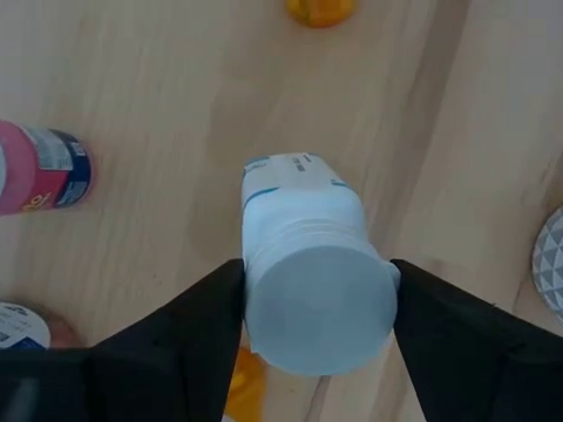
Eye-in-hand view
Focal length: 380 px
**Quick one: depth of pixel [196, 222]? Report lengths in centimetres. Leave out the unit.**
18.7

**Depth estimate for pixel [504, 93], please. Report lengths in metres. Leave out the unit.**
0.315

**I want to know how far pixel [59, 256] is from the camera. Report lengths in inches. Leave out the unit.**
7.6

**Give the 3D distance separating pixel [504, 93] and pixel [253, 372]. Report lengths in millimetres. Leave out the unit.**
299

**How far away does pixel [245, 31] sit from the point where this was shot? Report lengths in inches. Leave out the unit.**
7.0

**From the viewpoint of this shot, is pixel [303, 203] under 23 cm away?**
Yes

